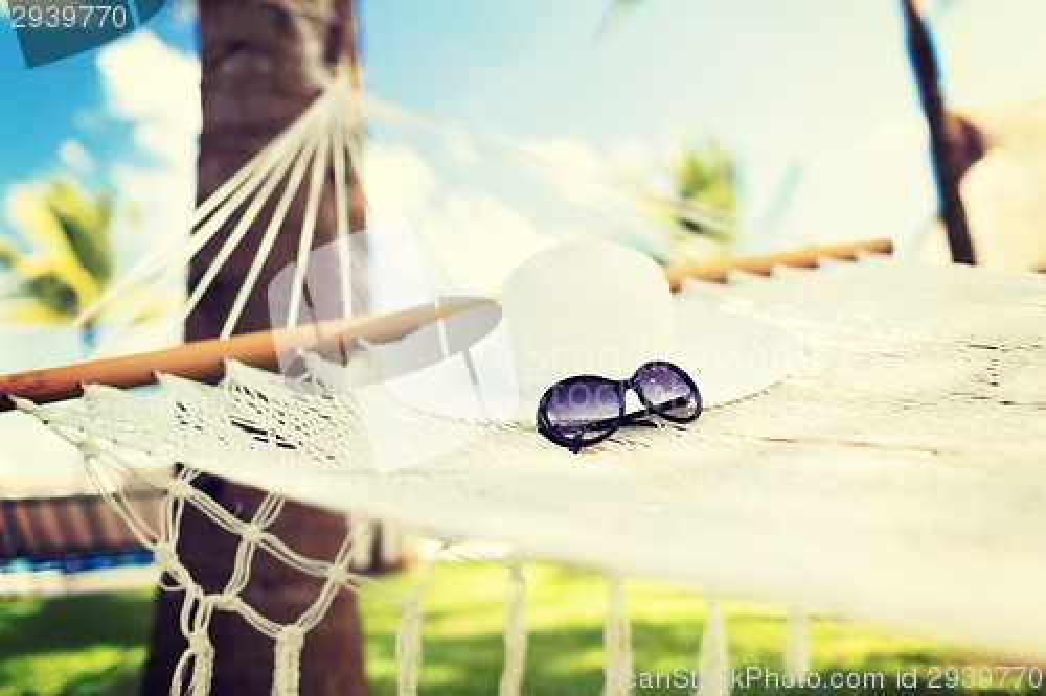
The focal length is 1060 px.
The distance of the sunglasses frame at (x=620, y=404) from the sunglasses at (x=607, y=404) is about 1.0 centimetres.
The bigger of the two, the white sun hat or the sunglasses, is the white sun hat.
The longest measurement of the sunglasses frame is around 13.4 centimetres.
